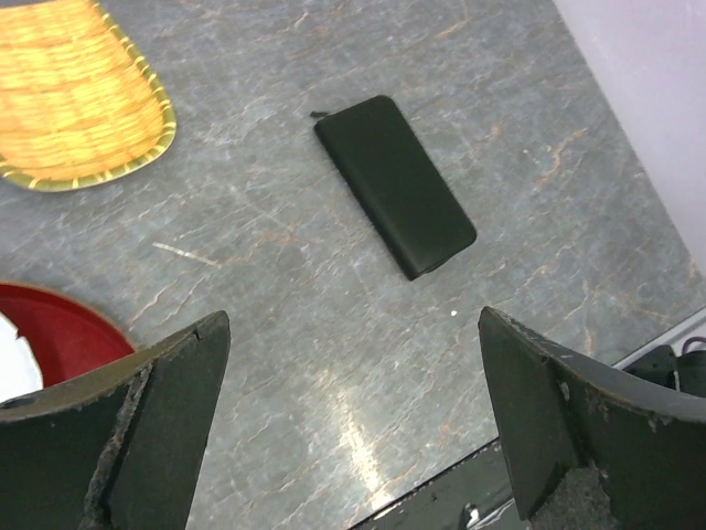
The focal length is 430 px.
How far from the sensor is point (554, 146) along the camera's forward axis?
2.185ft

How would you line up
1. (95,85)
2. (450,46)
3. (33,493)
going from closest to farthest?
(33,493) → (95,85) → (450,46)

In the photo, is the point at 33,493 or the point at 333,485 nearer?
the point at 33,493

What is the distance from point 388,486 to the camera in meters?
0.444

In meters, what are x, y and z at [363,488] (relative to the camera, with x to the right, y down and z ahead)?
(0.004, 0.224, 0.435)

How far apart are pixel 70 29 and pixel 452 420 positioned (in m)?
0.584

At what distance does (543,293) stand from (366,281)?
9.93 inches

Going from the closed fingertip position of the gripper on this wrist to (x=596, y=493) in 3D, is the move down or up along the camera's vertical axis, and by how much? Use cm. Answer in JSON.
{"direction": "down", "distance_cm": 2.2}

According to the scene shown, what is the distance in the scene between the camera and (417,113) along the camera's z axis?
0.593 meters

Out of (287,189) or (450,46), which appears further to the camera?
(450,46)

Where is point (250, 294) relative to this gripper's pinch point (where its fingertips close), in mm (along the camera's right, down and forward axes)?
(-112, 10, 303)

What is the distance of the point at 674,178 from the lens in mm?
717

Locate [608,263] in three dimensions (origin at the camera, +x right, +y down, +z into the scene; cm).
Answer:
(36.8, -0.5, 63.5)

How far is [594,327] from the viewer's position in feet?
1.944

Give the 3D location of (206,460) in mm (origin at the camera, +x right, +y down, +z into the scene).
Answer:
(-141, 179, 397)

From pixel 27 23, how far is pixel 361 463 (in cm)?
55.6

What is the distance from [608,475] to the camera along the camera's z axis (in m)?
0.073

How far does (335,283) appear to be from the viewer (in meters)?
0.486

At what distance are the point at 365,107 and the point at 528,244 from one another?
0.942 feet

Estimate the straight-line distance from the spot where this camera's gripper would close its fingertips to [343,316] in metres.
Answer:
0.331

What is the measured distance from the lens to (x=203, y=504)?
38.6 cm

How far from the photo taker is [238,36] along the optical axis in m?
0.534

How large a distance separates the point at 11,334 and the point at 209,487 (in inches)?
8.22

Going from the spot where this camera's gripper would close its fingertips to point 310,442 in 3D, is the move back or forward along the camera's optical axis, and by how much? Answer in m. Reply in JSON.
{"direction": "forward", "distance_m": 0.282}

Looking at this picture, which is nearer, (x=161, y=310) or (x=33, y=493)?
(x=33, y=493)

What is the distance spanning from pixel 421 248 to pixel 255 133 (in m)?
0.237

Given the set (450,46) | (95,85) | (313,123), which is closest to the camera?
(95,85)
